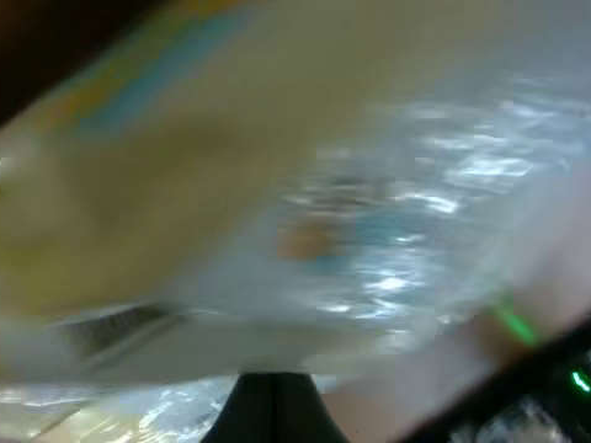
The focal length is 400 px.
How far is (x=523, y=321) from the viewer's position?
1.003ft

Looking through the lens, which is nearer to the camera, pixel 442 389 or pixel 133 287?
pixel 133 287

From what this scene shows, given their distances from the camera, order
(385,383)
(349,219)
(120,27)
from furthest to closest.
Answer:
(385,383) → (349,219) → (120,27)

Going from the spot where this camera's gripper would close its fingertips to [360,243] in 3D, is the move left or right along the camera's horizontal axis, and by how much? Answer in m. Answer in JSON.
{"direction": "right", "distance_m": 0.027}

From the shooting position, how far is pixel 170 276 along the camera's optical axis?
0.328 ft

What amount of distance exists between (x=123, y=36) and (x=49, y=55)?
0.013 metres

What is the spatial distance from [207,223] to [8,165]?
0.043 meters

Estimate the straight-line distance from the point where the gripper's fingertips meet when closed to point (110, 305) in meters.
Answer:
0.042

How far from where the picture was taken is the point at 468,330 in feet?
0.847

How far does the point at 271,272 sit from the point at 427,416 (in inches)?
11.72

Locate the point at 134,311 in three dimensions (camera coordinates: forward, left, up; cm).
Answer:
(10.0, 4.1, -2.3)

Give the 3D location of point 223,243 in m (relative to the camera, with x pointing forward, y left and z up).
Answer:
(0.104, 0.019, -0.006)

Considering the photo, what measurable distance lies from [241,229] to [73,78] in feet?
0.172

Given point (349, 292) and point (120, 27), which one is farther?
point (349, 292)

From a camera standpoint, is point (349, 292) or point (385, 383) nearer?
point (349, 292)

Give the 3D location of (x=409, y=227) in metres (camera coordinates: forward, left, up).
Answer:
(0.151, -0.042, -0.002)

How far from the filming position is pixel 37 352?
0.095m

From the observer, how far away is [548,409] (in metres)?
0.373

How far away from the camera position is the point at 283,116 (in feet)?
0.310

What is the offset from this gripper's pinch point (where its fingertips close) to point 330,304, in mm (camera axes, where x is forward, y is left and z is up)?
(48, -18, 4)

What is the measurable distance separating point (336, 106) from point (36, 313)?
0.285 feet

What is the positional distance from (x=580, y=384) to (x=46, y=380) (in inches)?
17.23

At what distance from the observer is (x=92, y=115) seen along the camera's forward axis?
0.072 m

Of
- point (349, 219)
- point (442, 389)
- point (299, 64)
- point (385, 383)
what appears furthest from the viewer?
point (442, 389)

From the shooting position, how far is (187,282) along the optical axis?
0.341 ft

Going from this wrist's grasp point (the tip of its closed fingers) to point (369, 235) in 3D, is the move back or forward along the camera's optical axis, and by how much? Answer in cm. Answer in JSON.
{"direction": "forward", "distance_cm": 4.6}

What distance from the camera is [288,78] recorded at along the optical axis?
0.089 metres
